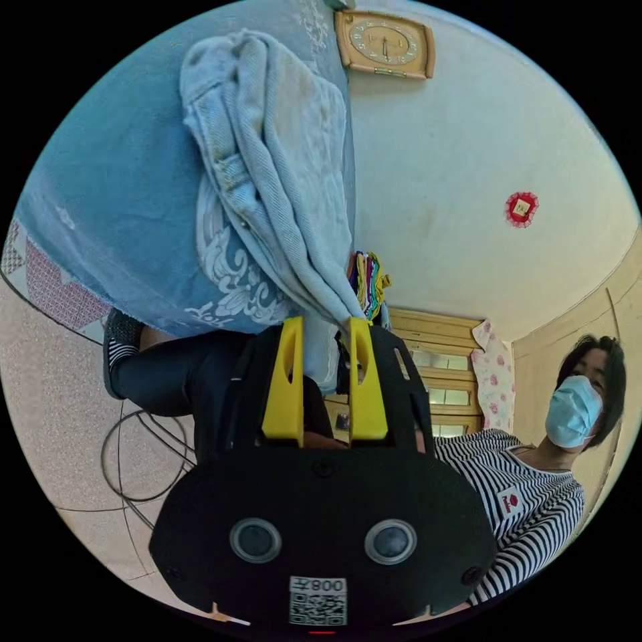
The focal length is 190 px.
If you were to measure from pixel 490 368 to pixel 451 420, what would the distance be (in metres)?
1.021

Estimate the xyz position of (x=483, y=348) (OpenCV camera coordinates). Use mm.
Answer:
(2310, 288, 2128)

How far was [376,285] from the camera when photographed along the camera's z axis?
1350 millimetres

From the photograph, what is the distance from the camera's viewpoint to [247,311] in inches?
9.50

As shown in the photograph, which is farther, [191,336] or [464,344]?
[464,344]

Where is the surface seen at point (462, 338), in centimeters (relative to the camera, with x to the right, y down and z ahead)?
(194.4, 13.9, 222.5)

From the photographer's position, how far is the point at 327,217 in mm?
280

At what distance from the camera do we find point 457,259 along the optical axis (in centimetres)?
144.7

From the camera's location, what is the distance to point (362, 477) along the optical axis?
45 millimetres

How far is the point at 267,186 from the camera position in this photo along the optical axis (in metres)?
0.113

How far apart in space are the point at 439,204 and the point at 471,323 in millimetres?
2001

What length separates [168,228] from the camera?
0.347ft

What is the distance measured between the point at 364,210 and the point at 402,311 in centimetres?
156.0

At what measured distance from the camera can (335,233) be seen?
35.7 centimetres

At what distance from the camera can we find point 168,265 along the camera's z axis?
12.8 cm

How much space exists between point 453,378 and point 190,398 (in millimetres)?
2760

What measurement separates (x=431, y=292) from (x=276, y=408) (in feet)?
7.727

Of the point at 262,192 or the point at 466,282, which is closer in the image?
the point at 262,192

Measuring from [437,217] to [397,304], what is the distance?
1378 mm

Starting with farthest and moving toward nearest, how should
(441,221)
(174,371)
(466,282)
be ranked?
(466,282) → (441,221) → (174,371)

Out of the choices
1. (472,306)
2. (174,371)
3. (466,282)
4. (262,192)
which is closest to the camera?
(262,192)

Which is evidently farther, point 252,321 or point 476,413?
point 476,413

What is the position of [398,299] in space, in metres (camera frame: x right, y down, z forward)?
(0.956, -0.360, 2.281)
